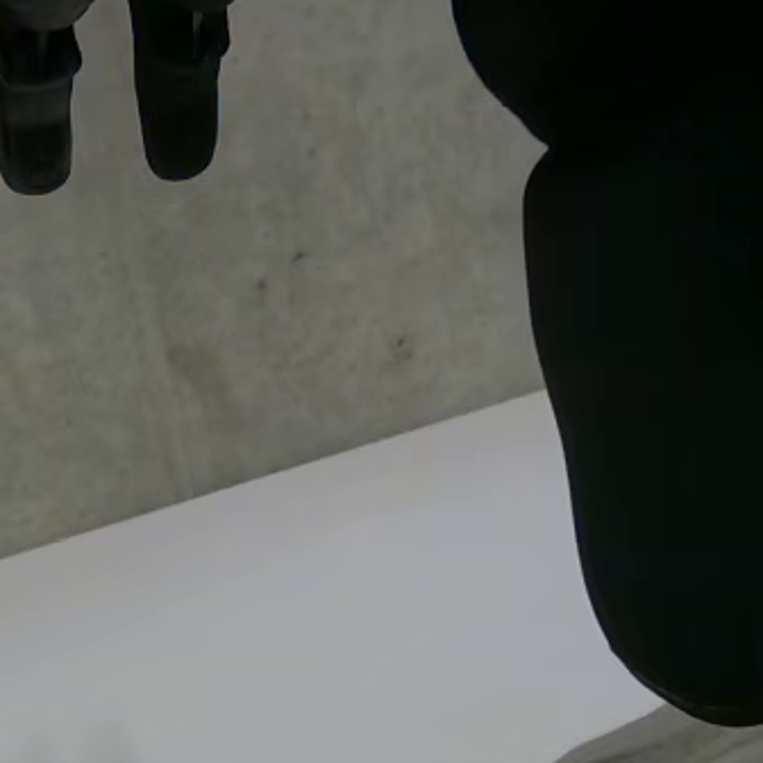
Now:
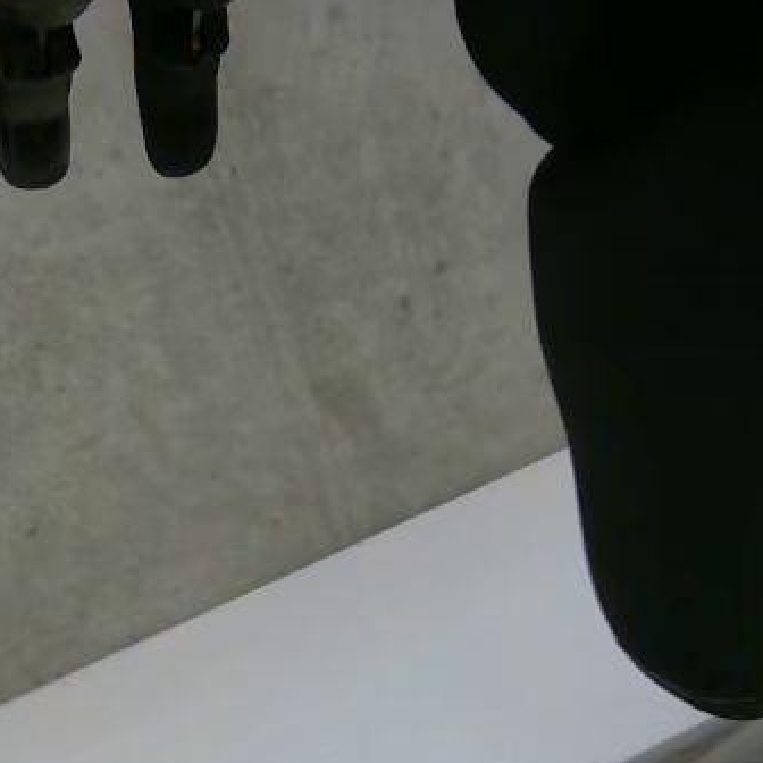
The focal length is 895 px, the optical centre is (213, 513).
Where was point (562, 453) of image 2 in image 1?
[397, 437]
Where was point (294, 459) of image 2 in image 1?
[145, 415]
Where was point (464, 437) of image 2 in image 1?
[307, 413]
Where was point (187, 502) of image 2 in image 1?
[42, 443]
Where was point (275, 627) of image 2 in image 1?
[99, 561]
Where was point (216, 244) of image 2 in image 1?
[89, 212]
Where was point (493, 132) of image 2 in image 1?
[361, 138]
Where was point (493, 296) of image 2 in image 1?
[347, 288]
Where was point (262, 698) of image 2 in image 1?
[63, 616]
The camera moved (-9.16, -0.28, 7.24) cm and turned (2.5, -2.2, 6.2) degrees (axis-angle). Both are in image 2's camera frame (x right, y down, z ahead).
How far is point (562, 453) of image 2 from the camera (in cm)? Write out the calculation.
Match in image 1: (397, 437)
Lens distortion: small
Without the rotation = (397, 437) rotated by (-2.5, 2.2, -6.2) degrees = (425, 454)
Disparity in x = 425 − 562 = -137 px
Pixels from centre = 425 − 213 = 212 px
Depth = (focal length × move right − pixels from centre × move ahead) ÷ disparity = (895 × (-9.16) − 212 × 7.24) ÷ (-137) = (-8198.2 − 1534.88) ÷ (-137) = -9733.08 ÷ (-137) = 71.0 cm
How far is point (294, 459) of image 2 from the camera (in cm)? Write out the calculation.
Match in image 1: (145, 415)
Lens distortion: small
Without the rotation = (145, 415) rotated by (-2.5, 2.2, -6.2) degrees = (172, 460)
Disparity in x = 172 − 294 = -122 px
Pixels from centre = 172 − 213 = -41 px
Depth = (focal length × move right − pixels from centre × move ahead) ÷ disparity = (895 × (-9.16) − (-41) × 7.24) ÷ (-122) = (-8198.2 − (-296.84)) ÷ (-122) = -7901.36 ÷ (-122) = 64.8 cm
